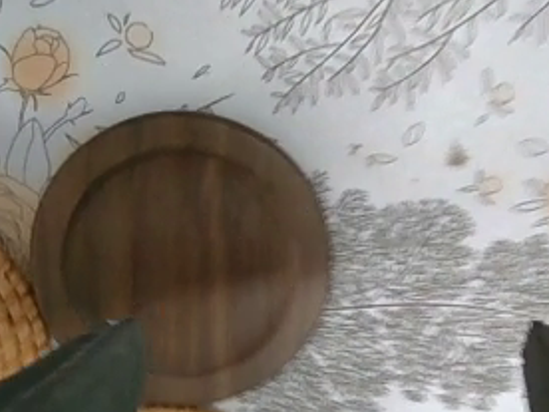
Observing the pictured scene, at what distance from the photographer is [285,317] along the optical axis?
0.240m

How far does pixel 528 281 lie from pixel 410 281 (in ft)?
0.127

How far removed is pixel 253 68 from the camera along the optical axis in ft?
0.775

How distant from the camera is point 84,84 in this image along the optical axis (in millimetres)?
236

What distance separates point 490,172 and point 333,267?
0.189 feet

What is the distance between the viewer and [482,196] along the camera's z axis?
0.242 meters

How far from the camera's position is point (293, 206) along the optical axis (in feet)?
0.773

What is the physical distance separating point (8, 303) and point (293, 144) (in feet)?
0.320

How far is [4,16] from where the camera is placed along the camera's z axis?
0.233 meters

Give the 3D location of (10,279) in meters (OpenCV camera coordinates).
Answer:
(-0.078, 0.022, 0.238)

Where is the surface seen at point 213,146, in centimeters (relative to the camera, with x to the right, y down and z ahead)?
(-1.7, -1.7, 23.2)

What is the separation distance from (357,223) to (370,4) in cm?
6.6

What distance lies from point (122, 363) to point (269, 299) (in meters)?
0.105

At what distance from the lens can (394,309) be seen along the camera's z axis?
24.6 cm

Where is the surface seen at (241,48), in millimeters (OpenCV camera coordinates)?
(-9, -46, 235)

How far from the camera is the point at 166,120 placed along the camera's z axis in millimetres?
232

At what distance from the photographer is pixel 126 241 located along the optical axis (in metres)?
0.237

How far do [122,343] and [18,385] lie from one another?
0.097 ft
